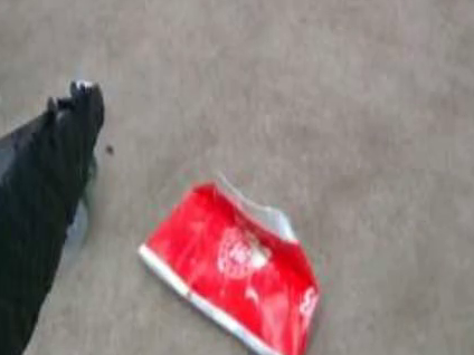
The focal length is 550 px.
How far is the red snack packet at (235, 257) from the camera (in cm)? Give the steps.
Actual size ≈ 15.0 cm
Endpoints: (175, 210), (312, 316)
Size in pixels = √((312 - 175)² + (316 - 210)²) = 173 px
Depth = focal length × actual size / size in pixels = 550 × 15.0 / 173 = 47.7 cm
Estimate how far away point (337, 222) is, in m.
0.57
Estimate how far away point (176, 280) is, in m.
0.49
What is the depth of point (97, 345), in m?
0.46
